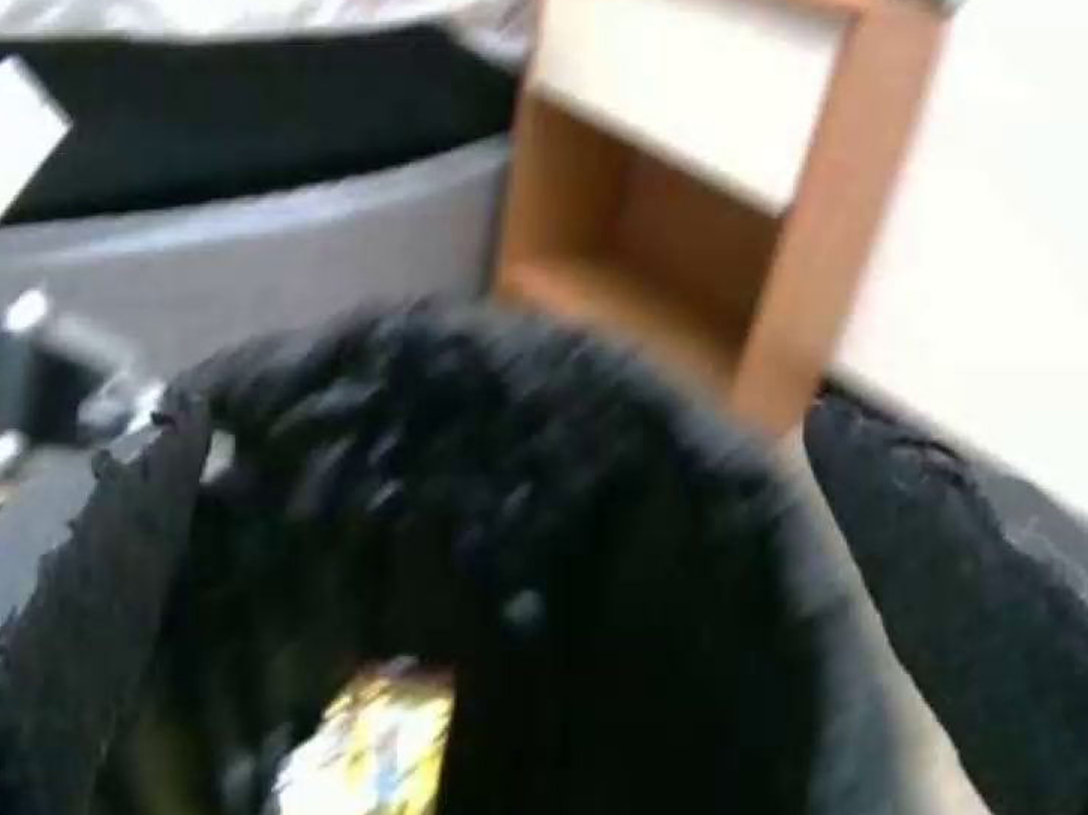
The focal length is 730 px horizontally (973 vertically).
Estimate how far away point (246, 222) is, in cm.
77.4
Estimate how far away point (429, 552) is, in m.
0.310
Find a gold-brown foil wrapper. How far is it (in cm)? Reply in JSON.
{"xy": [354, 799], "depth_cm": 30.8}
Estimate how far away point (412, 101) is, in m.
0.925
